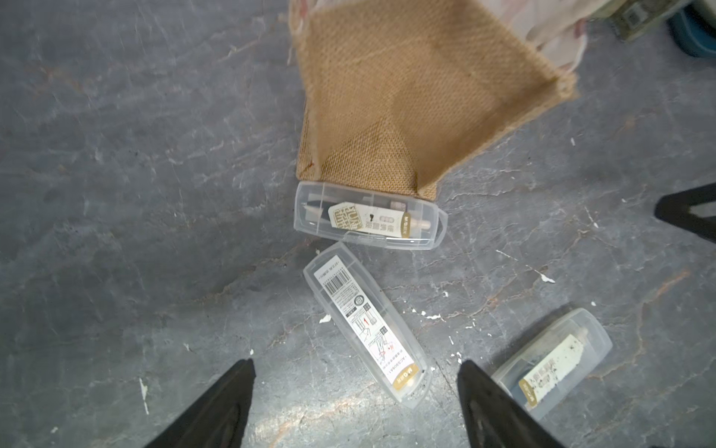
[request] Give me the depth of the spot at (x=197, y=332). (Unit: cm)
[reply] 20.1 cm
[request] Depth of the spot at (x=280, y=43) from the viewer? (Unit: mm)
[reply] 251 mm
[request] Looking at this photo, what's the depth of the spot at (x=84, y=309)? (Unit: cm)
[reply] 19.4 cm
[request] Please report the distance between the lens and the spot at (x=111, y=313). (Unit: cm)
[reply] 19.6 cm
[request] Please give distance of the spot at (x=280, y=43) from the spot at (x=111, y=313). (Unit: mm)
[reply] 268 mm
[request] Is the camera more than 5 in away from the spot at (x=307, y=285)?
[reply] yes
